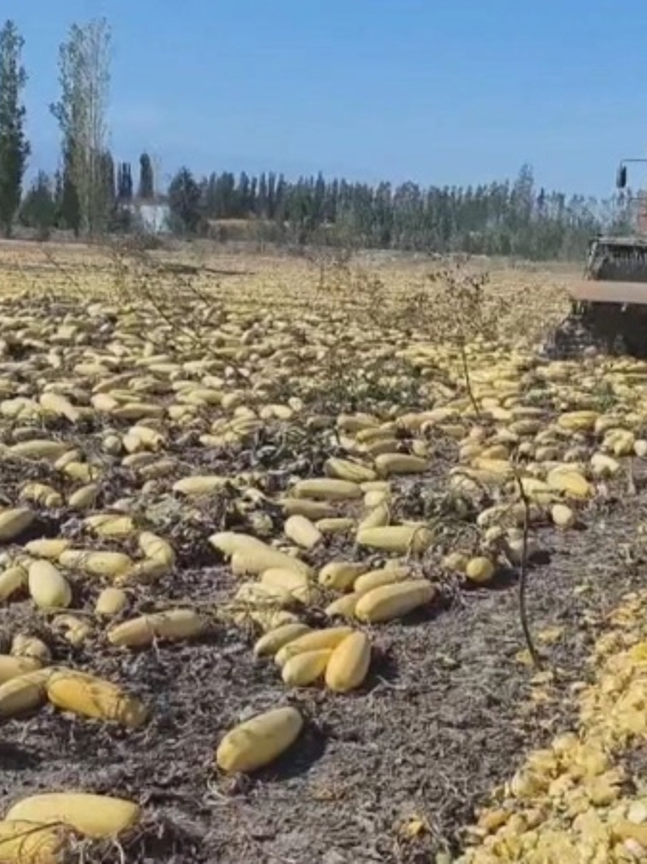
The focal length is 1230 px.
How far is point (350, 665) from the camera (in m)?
4.334
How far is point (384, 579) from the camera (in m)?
5.195
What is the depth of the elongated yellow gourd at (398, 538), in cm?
583.2
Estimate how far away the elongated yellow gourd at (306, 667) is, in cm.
431.6
